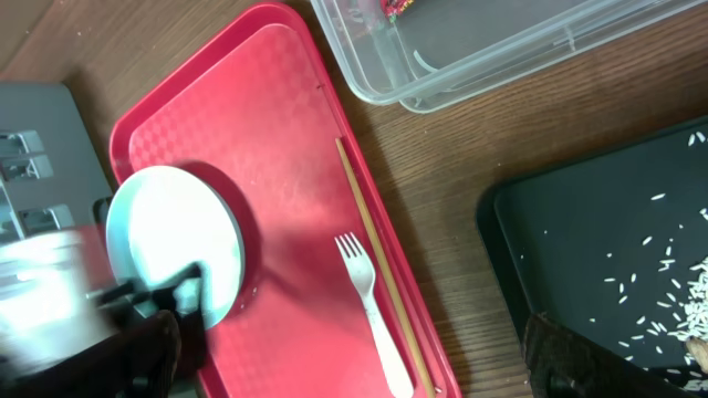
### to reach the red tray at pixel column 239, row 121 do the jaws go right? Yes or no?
no

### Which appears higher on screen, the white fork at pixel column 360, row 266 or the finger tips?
In the image, the white fork at pixel column 360, row 266 appears higher than the finger tips.

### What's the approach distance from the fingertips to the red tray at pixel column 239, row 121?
About 278 millimetres along the axis.

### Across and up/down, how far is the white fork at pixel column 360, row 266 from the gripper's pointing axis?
Shift 7 millimetres right and 115 millimetres down.

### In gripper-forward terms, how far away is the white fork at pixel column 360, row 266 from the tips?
Roughly 189 millimetres ahead of the tips.

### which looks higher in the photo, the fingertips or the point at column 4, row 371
In the photo, the fingertips appear higher than the point at column 4, row 371.

